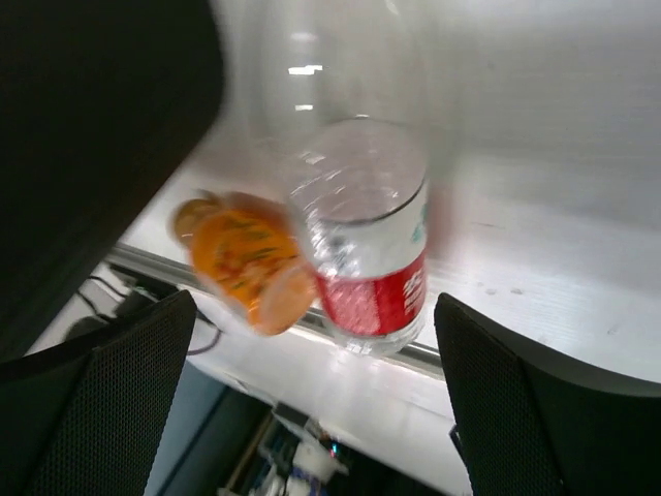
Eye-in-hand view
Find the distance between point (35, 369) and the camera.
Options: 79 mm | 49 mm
79 mm
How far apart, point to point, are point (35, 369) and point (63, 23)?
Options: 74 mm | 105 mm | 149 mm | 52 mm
105 mm
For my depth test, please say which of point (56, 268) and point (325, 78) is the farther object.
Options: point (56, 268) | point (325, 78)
point (325, 78)
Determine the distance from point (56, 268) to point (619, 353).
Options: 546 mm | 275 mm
275 mm
